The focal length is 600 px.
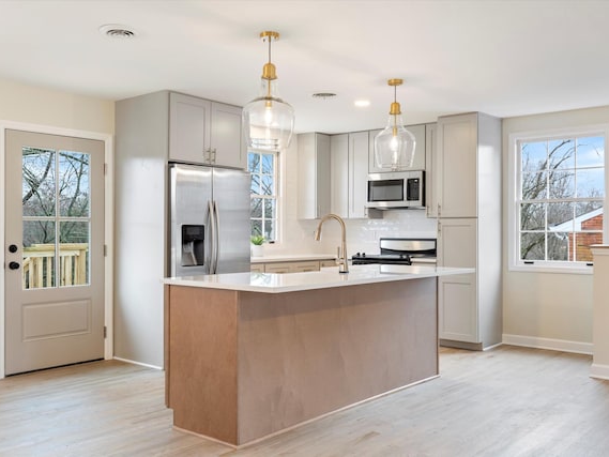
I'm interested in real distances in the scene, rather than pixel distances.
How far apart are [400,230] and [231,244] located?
236 centimetres

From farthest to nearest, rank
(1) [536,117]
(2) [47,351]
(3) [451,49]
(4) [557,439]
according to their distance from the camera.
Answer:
(1) [536,117], (2) [47,351], (3) [451,49], (4) [557,439]

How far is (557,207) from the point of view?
5.94 meters

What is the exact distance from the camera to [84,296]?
519 cm

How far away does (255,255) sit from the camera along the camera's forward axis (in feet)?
21.4

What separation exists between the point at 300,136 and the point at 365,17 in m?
3.89

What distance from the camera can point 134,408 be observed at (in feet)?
12.5

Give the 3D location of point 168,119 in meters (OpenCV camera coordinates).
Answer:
(-1.12, -0.90, 4.92)

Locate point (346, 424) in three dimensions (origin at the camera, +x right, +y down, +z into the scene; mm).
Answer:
(244, 1147, 3504)

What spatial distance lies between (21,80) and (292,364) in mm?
3122

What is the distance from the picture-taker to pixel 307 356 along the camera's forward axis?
3553 millimetres

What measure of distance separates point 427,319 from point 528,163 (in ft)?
8.03

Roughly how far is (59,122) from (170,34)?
6.28ft

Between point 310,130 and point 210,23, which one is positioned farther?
point 310,130

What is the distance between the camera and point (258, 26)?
3.44 meters

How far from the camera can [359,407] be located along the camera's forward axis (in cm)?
385

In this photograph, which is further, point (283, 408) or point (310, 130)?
point (310, 130)

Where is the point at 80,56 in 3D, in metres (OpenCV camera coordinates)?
(-1.50, -1.15, 4.01)

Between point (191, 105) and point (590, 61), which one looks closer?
point (590, 61)

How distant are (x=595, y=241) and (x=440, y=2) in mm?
3578

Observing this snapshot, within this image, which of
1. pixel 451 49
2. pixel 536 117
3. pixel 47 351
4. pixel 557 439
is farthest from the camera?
pixel 536 117

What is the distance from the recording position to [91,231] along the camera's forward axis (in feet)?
17.2

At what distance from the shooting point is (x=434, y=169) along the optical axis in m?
6.30
